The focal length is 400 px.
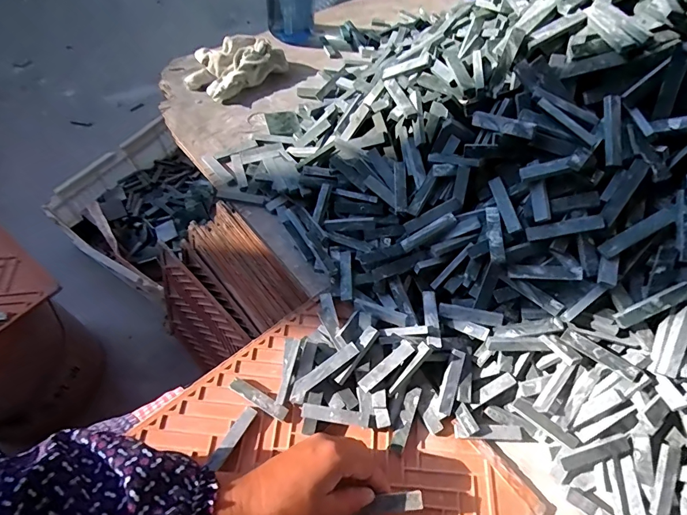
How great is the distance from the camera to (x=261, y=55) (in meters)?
0.57

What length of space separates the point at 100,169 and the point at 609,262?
33.47 inches

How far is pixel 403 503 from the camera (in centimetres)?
33.2

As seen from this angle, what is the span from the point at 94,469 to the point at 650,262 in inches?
18.88

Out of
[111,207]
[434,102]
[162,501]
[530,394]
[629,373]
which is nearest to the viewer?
[162,501]

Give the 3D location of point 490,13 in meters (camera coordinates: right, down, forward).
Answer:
(0.164, -0.273, 0.447)

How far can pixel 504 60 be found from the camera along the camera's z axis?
36.7cm

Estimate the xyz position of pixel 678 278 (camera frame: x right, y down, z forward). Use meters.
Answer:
(0.288, 0.018, 0.344)

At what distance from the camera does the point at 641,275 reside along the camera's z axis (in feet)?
1.19

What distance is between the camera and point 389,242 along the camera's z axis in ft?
1.47

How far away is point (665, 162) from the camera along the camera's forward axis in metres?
0.35

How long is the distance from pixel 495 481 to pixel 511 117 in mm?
341

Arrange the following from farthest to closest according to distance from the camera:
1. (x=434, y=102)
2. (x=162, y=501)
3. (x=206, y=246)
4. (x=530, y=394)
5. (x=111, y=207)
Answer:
1. (x=111, y=207)
2. (x=206, y=246)
3. (x=434, y=102)
4. (x=530, y=394)
5. (x=162, y=501)

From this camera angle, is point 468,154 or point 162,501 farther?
point 468,154

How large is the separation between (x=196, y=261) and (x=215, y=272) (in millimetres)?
39

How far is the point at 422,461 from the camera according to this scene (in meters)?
0.38

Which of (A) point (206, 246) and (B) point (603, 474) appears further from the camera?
(A) point (206, 246)

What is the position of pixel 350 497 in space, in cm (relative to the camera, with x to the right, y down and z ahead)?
(0.5, 19.2, 32.0)

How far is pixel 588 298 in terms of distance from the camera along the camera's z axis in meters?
0.35

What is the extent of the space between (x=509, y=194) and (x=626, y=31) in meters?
0.16

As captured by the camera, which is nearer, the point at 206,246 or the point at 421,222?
the point at 421,222

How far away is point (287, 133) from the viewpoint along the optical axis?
0.55 metres

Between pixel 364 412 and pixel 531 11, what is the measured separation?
0.41 m
